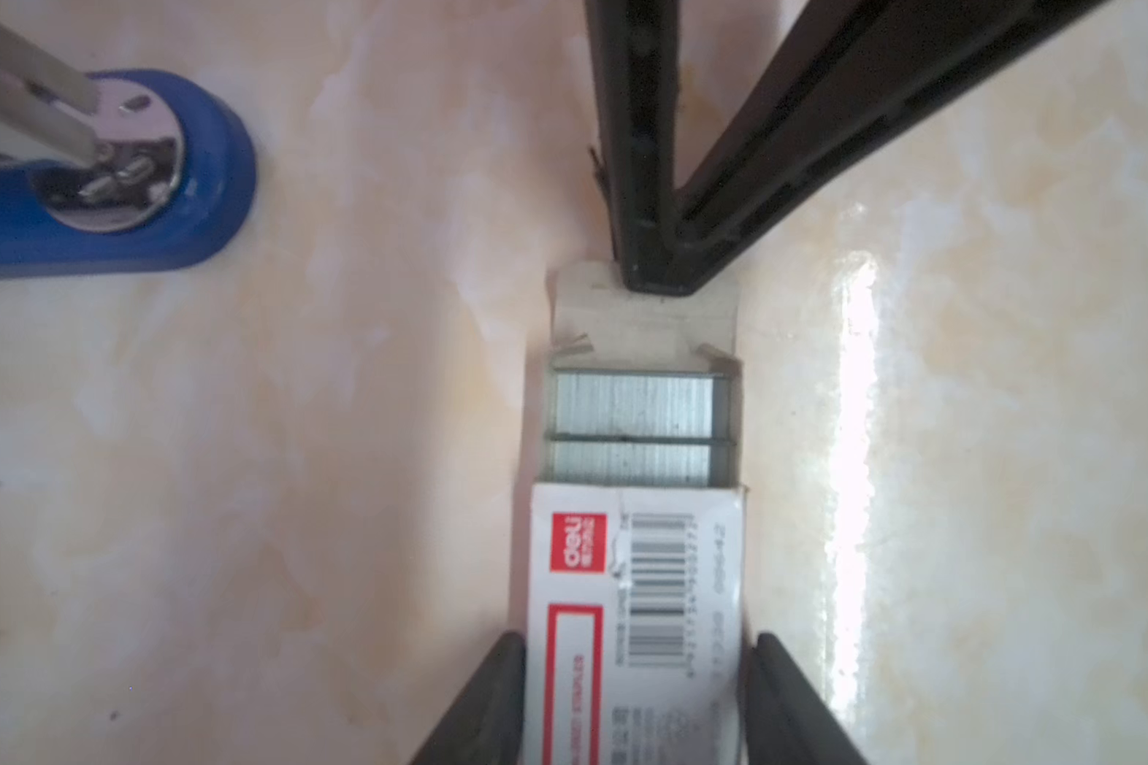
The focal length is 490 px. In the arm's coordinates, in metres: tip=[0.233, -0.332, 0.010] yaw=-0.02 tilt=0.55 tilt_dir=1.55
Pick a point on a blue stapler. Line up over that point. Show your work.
Blue stapler: at (107, 164)
Going straight down, the gripper lands at: (634, 663)
Gap right in the picture ≈ -0.100 m
Gap up in the picture ≈ 0.089 m
Picture right, in the arm's axes = (cos(yaw), sin(yaw)) = (cos(-0.02), sin(-0.02)) = (1.000, -0.020)
Picture up, in the arm's axes = (-sin(yaw), cos(yaw)) = (0.020, 1.000)
Move = gap right × picture right + gap up × picture up = -0.100 × (1.000, -0.020) + 0.089 × (0.020, 1.000) = (-0.098, 0.091) m
New position = tip + move = (0.233, -0.332) + (-0.098, 0.091) = (0.135, -0.241) m
Length of the move = √((-0.098)² + 0.091²) = 0.134 m
Already lined up (within 0.02 m)? 0.134 ≥ 0.02, so no
